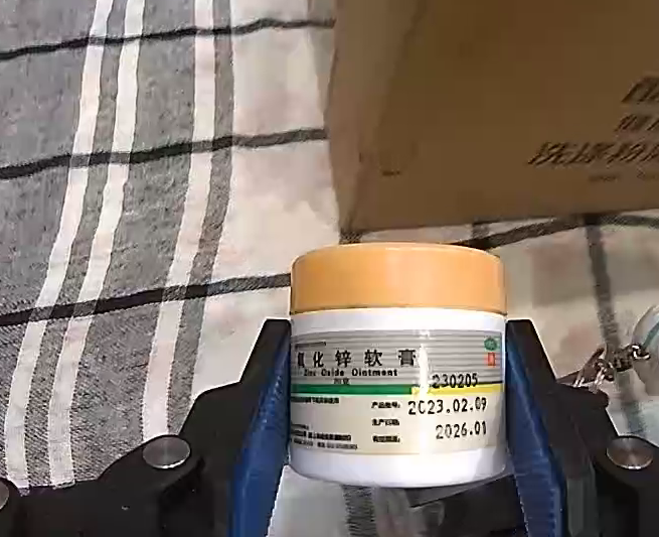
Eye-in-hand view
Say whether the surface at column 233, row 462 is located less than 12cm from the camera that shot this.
Yep

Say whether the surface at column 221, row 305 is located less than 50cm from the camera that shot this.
Yep

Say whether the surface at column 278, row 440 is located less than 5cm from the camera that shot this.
Nope

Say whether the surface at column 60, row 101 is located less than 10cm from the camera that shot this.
Nope

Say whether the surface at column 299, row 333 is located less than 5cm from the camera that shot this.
Nope

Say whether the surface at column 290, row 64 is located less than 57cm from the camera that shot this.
Yep

